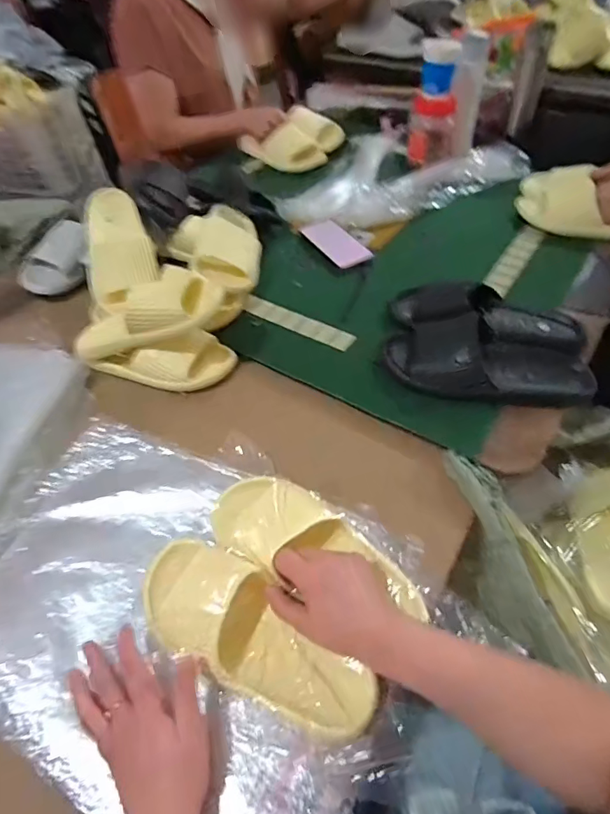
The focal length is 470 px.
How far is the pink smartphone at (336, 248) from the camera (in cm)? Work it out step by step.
Edges: (298, 230), (373, 255)
Real size across the view ≈ 15.0 cm
Size in the image = sqrt((373 - 298)^2 + (255 - 230)^2) = 79 px
Depth = focal length * real size / size in the image = 470 * 15.0 / 79 = 89.2 cm
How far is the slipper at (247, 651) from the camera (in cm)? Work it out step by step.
Edges: (148, 571), (376, 709)
Real size across the view ≈ 24.7 cm
Size in the image = sqrt((376 - 148)^2 + (709 - 571)^2) = 267 px
Depth = focal length * real size / size in the image = 470 * 24.7 / 267 = 43.5 cm
